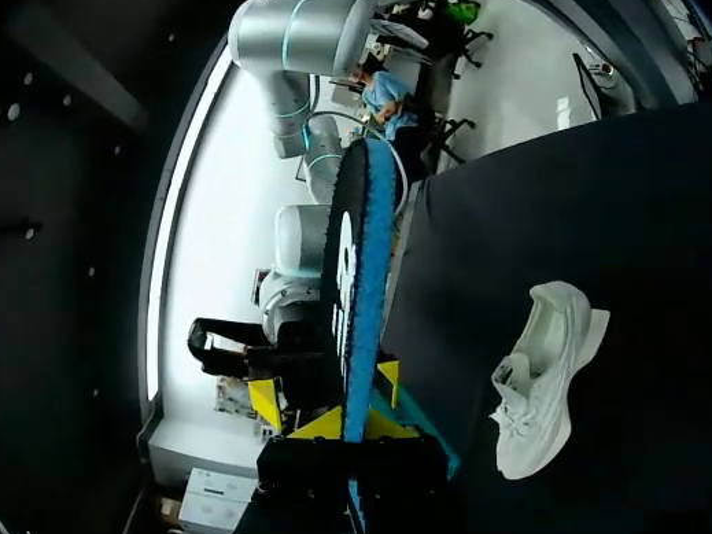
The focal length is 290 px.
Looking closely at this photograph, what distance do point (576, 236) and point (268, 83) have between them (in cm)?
53.8

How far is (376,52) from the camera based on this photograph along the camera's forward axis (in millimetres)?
2798

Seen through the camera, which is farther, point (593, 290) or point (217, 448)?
point (217, 448)

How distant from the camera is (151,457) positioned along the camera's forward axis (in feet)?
7.730

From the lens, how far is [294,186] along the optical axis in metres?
3.041

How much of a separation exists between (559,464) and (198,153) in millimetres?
3639

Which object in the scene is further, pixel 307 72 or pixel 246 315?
pixel 246 315

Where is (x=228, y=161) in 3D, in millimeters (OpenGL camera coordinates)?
(-1407, 1208, -2869)

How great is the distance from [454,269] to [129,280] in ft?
10.295

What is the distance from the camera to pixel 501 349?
1.504 ft

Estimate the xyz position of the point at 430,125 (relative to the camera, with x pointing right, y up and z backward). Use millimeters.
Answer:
(605, 1184, -2151)

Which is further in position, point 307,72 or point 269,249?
point 269,249

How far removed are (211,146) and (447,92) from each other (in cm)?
265.2

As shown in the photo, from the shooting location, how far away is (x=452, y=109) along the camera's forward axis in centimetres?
249.3

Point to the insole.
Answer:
(356, 276)

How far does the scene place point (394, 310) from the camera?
975 millimetres

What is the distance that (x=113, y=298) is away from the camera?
7.597ft

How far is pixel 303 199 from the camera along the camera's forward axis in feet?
10.096
